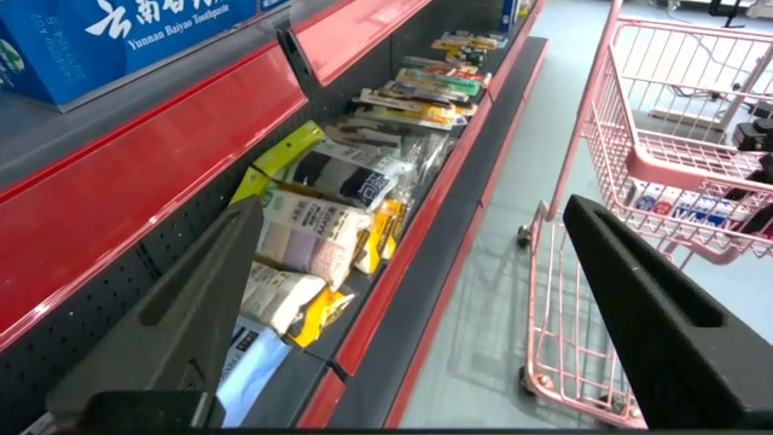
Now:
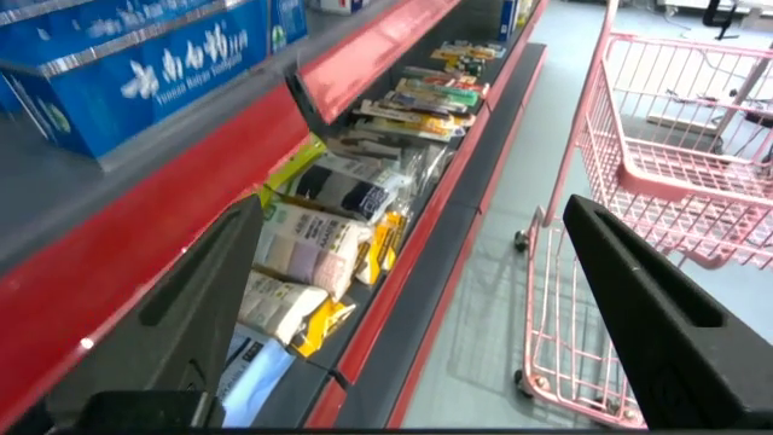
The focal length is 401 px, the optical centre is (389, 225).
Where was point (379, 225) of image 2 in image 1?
[379, 212]
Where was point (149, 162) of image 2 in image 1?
[118, 111]
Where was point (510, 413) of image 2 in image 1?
[512, 412]
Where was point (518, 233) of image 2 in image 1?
[521, 228]
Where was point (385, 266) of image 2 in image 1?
[385, 255]
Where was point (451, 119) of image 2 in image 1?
[452, 107]
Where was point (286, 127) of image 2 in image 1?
[279, 87]
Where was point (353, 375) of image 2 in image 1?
[352, 366]
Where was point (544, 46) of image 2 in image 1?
[545, 40]
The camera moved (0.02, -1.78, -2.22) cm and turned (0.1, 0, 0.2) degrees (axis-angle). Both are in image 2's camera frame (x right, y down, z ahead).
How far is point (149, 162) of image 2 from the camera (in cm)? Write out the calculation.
Same point in image 1: (118, 111)
Lens distortion: small
Corrected for the turn = (118, 111) rotated by (-0.1, 0, -0.2) degrees = (118, 113)
Parallax in y = 113 - 162 = -49 px
Pixels from centre = 113 - 225 = -112 px
Depth = (focal length · move down - pixels from centre · move ahead) / parallax = (401 · (-1.78) - (-112) · (-2.22)) / (-49) = (-713.78 - 248.64) / (-49) = -962.42 / (-49) = 19.6 cm
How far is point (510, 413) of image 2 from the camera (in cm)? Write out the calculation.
Same point in image 1: (512, 412)
Lens distortion: small
Corrected for the turn = (512, 412) rotated by (-0.1, 0, -0.2) degrees = (513, 412)
Parallax in x = 513 - 510 = 3 px, too small to triangulate
Depth ≈ 100.8 cm
